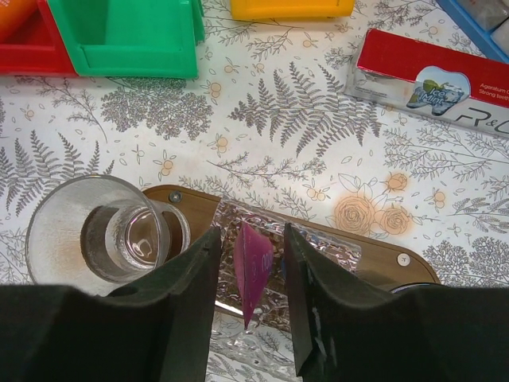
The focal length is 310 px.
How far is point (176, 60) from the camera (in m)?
0.29
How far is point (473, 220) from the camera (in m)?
0.31
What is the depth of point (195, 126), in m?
0.33
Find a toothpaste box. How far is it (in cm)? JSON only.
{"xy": [409, 75], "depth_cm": 27.8}
